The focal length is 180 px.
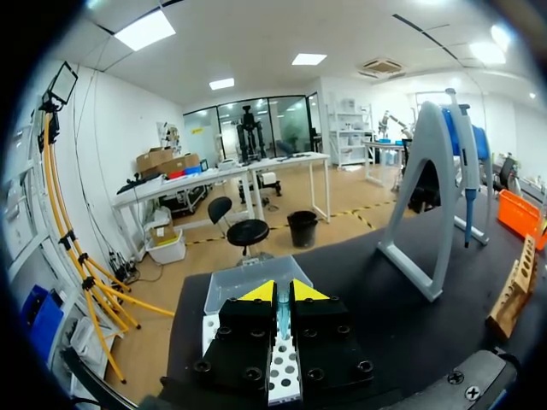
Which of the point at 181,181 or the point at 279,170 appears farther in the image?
the point at 279,170

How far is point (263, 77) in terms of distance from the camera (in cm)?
360.1

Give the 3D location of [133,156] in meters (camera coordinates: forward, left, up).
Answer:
(2.042, 2.350, 0.908)

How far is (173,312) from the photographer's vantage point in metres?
1.014

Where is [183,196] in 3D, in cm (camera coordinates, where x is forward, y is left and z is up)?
(260.7, 159.6, 29.1)

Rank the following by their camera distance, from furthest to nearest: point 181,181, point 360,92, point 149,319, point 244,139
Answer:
point 360,92 > point 244,139 > point 181,181 > point 149,319

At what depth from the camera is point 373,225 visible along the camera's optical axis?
1.811m

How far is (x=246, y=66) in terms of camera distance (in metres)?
2.742

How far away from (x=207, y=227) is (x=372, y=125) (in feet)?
15.545

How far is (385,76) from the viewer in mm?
3061

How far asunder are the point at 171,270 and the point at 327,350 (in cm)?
185.0

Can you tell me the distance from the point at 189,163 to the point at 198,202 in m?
0.911

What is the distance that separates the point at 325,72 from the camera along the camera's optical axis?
341.4cm

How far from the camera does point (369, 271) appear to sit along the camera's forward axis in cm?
27.6

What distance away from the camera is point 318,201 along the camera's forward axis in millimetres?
2598

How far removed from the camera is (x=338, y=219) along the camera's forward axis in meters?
2.034

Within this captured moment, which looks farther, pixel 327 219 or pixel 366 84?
pixel 366 84

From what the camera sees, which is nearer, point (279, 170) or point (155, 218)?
point (155, 218)

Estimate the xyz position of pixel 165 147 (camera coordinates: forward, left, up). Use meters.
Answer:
(3.215, 2.594, 1.481)

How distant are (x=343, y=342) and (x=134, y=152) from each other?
328.6 centimetres

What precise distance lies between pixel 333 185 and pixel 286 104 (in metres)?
3.598

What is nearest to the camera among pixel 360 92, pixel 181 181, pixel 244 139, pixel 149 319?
pixel 149 319

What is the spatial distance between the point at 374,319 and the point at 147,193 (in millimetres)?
1838
